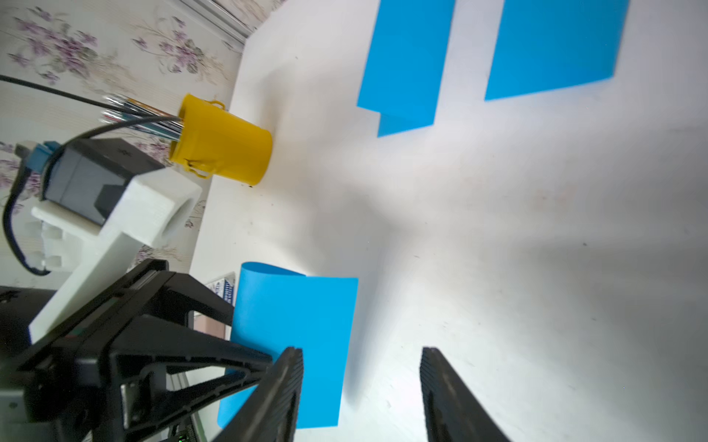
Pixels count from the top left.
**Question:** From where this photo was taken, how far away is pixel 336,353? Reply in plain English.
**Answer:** From the viewpoint of this photo, pixel 336,353 is 6.3 in away.

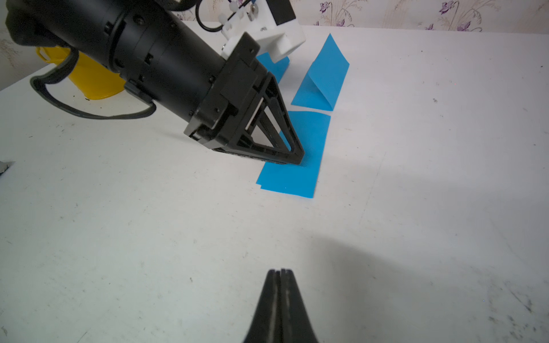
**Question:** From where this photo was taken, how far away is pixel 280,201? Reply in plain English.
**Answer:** From the viewpoint of this photo, pixel 280,201 is 7.7 in away.

